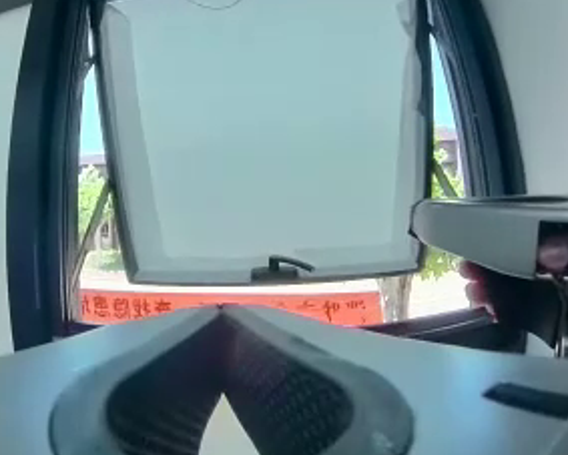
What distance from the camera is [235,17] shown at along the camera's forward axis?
0.58 metres

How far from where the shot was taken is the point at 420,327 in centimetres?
55.0

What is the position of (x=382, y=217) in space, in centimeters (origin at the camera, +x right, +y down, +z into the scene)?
(25.9, -2.1, 81.2)

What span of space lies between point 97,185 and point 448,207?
735 mm

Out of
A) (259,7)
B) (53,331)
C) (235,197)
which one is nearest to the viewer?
(53,331)

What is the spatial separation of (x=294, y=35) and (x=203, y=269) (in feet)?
2.15

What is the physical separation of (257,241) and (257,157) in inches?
8.91

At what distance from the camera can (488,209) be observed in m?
0.14

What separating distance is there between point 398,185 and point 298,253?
315 millimetres

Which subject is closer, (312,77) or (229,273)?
(312,77)

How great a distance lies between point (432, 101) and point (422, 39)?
0.15m

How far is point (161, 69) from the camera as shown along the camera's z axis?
2.010ft

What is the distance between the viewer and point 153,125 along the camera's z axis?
667 millimetres

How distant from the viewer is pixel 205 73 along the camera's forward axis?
2.063 ft

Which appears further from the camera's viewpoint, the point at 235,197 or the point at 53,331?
the point at 235,197

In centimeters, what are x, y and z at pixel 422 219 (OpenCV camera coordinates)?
(7.8, -0.2, 17.1)

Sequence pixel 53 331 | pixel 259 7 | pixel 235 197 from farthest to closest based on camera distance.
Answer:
pixel 235 197 → pixel 259 7 → pixel 53 331

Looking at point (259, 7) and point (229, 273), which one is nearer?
point (259, 7)

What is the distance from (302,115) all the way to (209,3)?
0.35 metres

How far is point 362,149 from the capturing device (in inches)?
28.90

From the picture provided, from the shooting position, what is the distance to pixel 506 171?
1.655ft

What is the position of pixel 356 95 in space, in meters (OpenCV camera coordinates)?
(0.182, -0.307, 0.680)

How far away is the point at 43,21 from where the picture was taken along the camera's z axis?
398 mm
